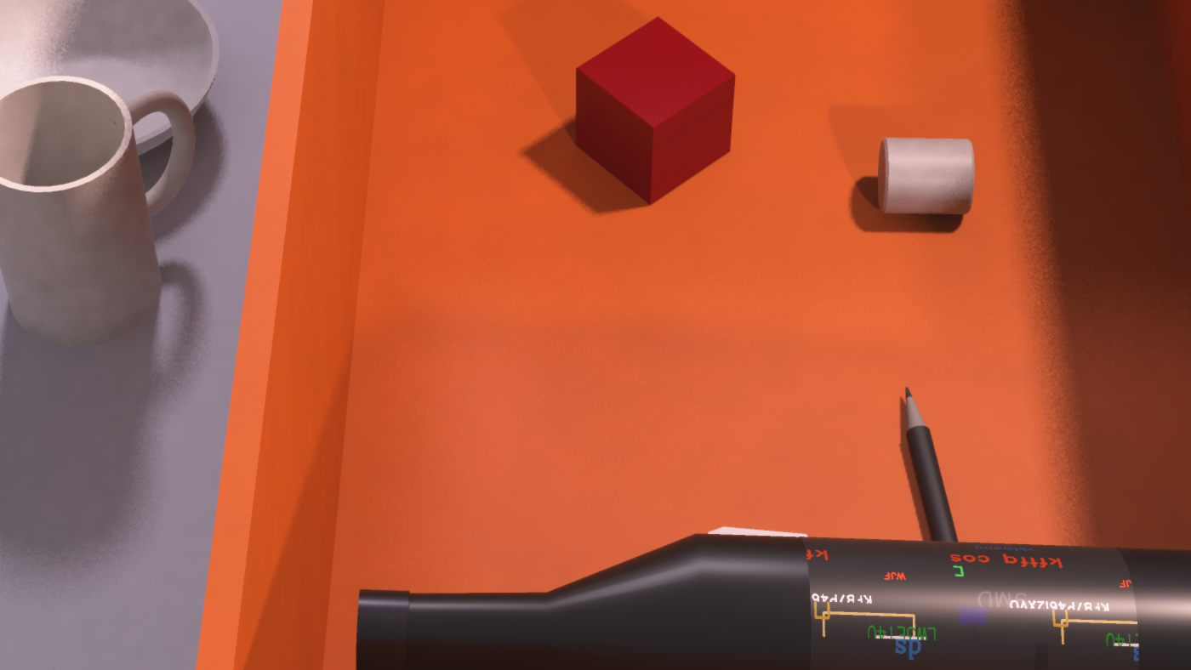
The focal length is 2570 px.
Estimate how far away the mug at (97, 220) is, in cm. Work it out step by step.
Physical size ≈ 11.6 cm
Edges: (97, 82), (97, 343)
Size in the image = 343 − 82 = 261 px
Depth = focal length × physical size / size in the image = 2570 × 11.6 / 261 = 114.2 cm
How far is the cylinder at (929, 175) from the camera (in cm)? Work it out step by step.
Physical size ≈ 4.3 cm
Edges: (878, 175), (973, 176)
Size in the image = √((973 − 878)² + (176 − 175)²) = 95 px
Depth = focal length × physical size / size in the image = 2570 × 4.3 / 95 = 116.3 cm
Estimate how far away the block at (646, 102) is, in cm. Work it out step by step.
Physical size ≈ 7.7 cm
Edges: (591, 58), (717, 159)
Size in the image = √((717 − 591)² + (159 − 58)²) = 161 px
Depth = focal length × physical size / size in the image = 2570 × 7.7 / 161 = 122.9 cm
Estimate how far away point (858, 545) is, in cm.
87.9
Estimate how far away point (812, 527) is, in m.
1.063
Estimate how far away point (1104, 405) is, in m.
1.105
